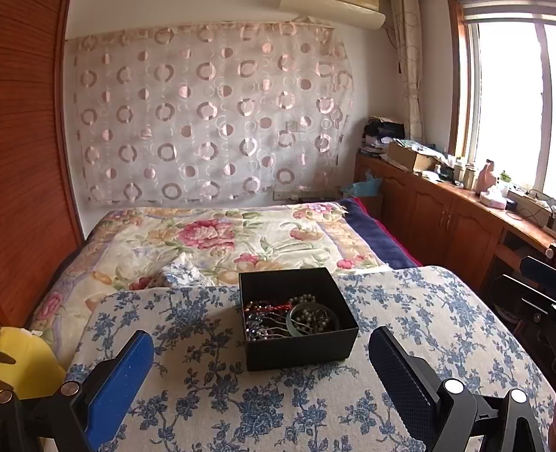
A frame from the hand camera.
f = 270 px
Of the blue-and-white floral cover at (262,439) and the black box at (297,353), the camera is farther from the black box.
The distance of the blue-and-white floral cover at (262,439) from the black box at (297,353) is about 10.4 cm.
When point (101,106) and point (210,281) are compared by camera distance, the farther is point (101,106).
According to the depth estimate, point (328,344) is 27.7 cm from the camera.
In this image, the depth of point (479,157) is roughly 162.7 cm.
